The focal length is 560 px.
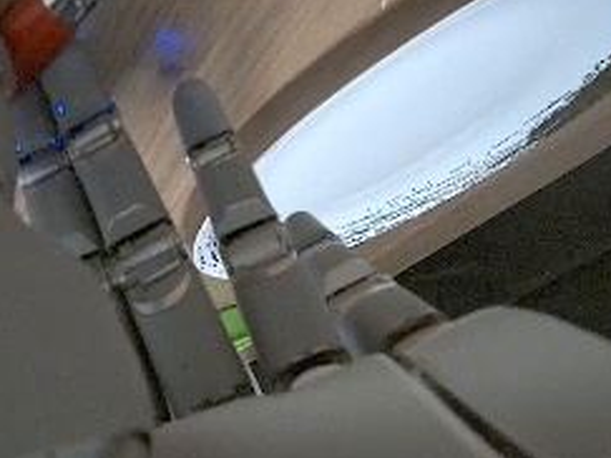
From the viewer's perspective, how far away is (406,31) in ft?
0.60

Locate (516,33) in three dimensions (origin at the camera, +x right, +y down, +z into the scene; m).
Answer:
(0.064, -0.058, 0.212)

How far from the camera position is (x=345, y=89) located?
0.18 meters

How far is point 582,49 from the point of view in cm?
24.8

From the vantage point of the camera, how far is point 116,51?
123 mm

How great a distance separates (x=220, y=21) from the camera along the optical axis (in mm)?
135

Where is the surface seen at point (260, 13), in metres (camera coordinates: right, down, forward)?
(-0.012, -0.048, 0.140)

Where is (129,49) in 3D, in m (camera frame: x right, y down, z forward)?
(-0.041, -0.038, 0.125)

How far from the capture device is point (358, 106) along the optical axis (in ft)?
0.66

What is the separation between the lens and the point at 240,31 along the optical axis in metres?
0.14

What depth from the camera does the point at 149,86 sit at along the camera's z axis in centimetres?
13.9

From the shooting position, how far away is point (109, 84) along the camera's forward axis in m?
0.13
